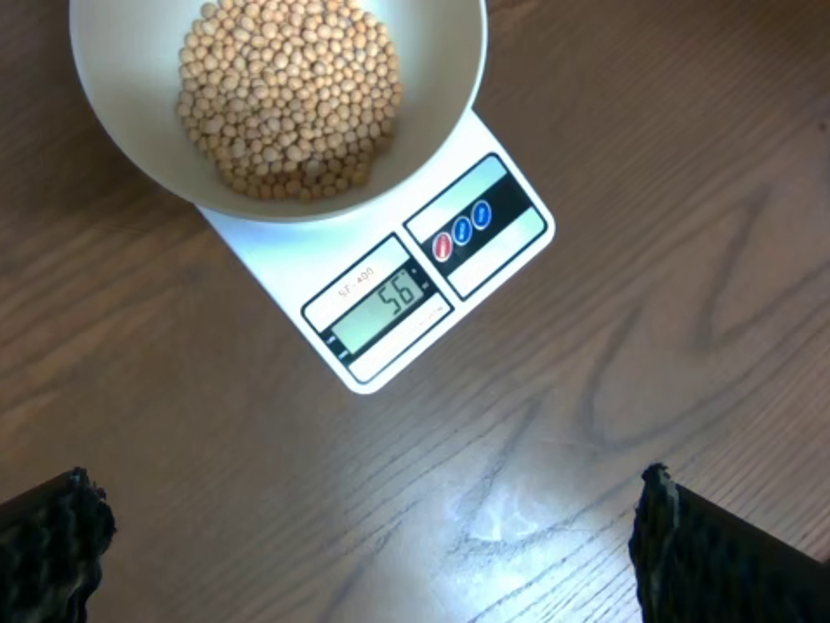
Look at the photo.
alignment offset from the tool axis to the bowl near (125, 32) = 11.1 centimeters to the left / 7.5 centimeters up.
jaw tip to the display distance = 22.0 centimeters.
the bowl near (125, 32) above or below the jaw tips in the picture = Above.
